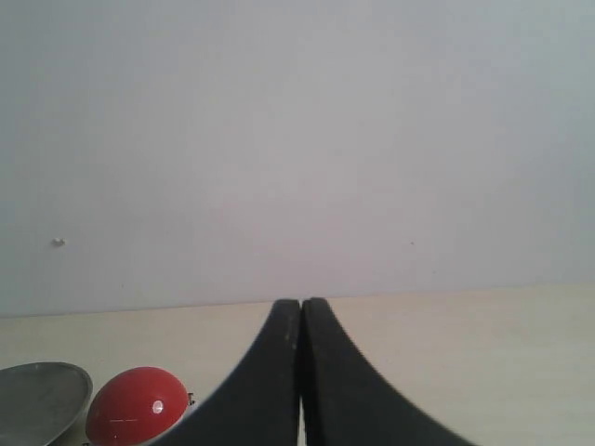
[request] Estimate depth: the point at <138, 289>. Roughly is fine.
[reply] About 74 centimeters.
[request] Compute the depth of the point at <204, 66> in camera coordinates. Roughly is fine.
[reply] About 64 centimeters.
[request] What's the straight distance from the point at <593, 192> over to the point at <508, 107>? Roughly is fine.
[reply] About 17 centimeters.
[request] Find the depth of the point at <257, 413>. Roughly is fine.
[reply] About 7 centimeters.
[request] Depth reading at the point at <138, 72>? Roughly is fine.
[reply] About 65 centimeters.
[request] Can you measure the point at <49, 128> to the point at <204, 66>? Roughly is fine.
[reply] About 26 centimeters.
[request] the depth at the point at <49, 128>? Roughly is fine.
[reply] About 69 centimeters.
